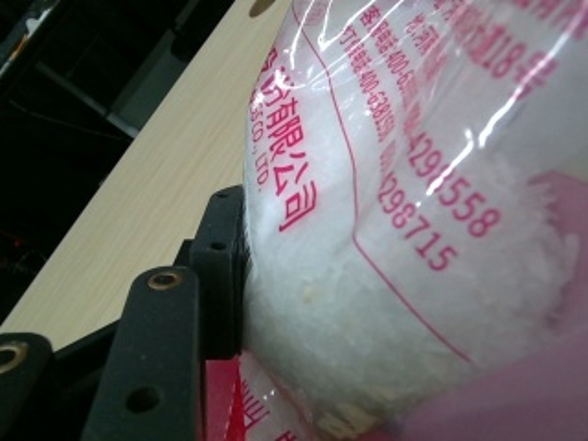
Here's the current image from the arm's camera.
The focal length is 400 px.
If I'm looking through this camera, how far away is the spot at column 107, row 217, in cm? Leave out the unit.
41.9
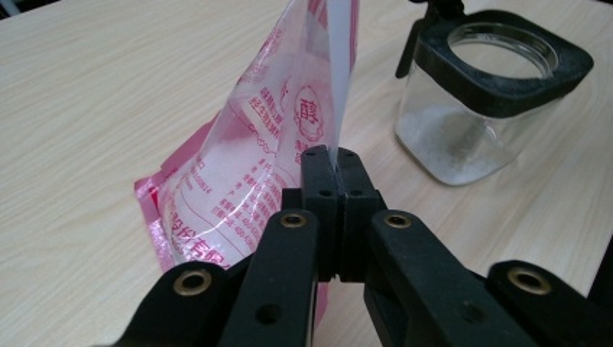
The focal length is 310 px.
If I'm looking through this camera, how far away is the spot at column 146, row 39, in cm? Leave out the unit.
34.0
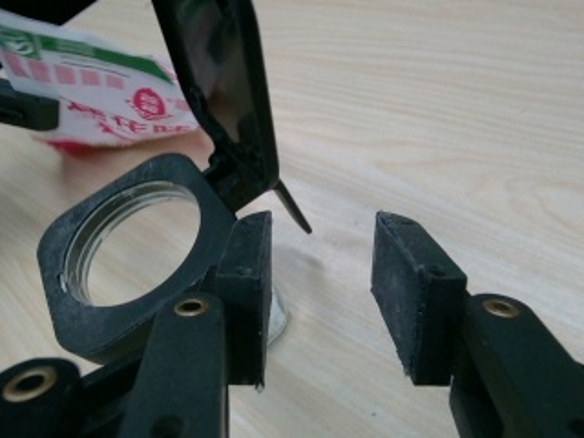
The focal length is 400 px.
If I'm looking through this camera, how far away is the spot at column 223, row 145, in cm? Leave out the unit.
15.6
